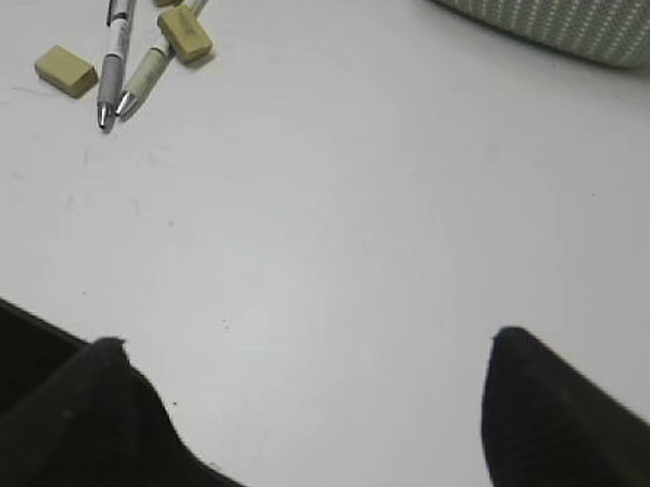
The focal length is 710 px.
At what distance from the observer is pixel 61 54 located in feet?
1.443

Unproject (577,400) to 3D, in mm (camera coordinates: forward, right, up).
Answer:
(94, 33, -20)

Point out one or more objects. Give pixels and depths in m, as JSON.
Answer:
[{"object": "pens", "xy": [120, 44], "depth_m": 0.457}]

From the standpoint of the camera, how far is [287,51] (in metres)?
0.462

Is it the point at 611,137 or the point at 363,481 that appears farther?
the point at 611,137

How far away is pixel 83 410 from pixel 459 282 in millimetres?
296

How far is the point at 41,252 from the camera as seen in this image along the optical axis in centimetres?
37.8

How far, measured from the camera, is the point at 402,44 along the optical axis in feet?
1.537

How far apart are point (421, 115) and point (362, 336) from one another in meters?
0.152

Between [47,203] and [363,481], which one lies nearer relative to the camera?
[363,481]

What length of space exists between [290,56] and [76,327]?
21.8 cm

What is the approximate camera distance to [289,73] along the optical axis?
0.452m

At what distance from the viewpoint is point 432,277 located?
0.374 meters

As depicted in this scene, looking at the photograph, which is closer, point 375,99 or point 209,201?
point 209,201

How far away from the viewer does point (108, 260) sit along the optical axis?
1.235ft

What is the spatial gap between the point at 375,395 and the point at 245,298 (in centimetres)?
8.2

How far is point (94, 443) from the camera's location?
99 mm

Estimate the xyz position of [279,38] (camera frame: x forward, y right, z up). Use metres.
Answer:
(0.468, -0.030, 0.134)
